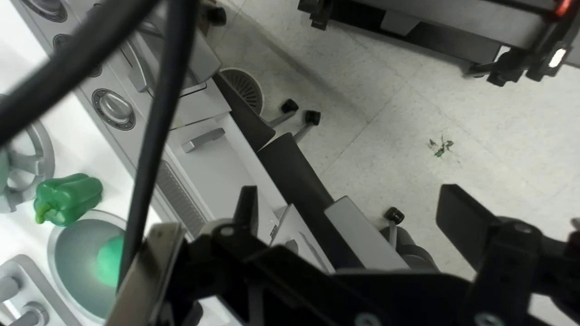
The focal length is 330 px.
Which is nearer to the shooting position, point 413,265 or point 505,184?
point 413,265

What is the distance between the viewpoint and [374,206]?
1.254 m

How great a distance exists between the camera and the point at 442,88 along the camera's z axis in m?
1.110

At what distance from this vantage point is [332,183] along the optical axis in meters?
1.261

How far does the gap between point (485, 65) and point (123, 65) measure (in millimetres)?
1003

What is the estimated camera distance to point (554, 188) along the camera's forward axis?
112.2 centimetres

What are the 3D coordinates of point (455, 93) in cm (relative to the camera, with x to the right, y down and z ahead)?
(55.4, -23.5, 110.8)

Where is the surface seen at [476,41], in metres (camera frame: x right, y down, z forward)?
(0.553, -0.359, 0.980)

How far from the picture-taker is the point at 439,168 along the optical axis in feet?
3.851

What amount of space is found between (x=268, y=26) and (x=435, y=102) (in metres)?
0.629

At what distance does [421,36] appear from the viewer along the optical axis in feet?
3.310

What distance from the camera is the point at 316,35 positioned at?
44.80 inches

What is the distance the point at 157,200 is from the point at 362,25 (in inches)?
35.99

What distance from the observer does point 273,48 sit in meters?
1.174

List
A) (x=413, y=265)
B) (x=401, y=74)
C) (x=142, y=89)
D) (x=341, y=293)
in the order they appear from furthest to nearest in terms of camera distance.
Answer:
1. (x=401, y=74)
2. (x=413, y=265)
3. (x=142, y=89)
4. (x=341, y=293)

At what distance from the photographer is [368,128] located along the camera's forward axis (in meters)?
1.183

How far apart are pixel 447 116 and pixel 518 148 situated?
10.06 inches

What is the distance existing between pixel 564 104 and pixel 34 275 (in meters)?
1.402

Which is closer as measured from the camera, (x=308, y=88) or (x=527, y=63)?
(x=527, y=63)

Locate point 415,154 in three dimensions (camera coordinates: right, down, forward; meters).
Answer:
(0.448, -0.033, 1.177)

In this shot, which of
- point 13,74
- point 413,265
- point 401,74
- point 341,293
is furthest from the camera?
point 401,74

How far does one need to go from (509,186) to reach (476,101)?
0.321m

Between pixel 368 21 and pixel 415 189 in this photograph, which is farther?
pixel 415 189
